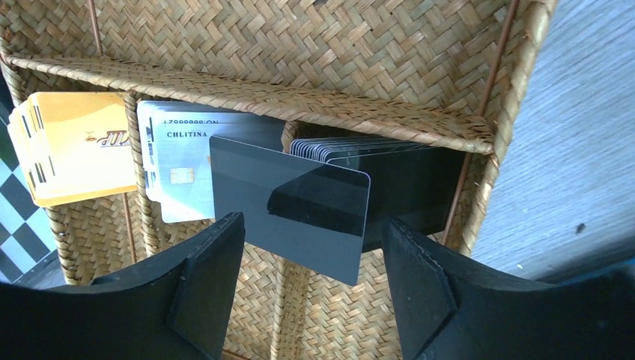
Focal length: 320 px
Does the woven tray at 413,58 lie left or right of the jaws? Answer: right
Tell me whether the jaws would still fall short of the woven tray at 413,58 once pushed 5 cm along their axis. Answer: yep
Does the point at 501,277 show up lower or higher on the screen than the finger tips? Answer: lower
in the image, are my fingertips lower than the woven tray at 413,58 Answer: yep
